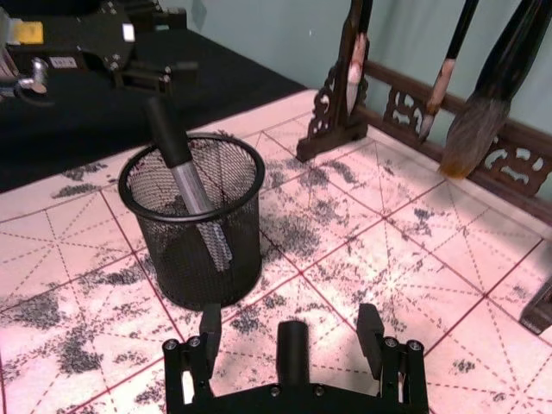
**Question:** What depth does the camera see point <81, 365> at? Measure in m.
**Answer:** The distance from the camera to point <81, 365> is 0.211 m.

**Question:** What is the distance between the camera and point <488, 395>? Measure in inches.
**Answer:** Along the camera's viewing axis, point <488, 395> is 8.1 in out.

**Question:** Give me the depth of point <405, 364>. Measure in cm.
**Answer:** The estimated depth of point <405, 364> from the camera is 13.7 cm.

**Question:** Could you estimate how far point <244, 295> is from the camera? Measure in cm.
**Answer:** Measured from the camera, point <244, 295> is 25.4 cm away.

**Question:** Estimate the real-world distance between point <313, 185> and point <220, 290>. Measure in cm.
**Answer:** The straight-line distance between point <313, 185> and point <220, 290> is 16.0 cm.

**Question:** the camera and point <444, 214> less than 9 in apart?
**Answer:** No

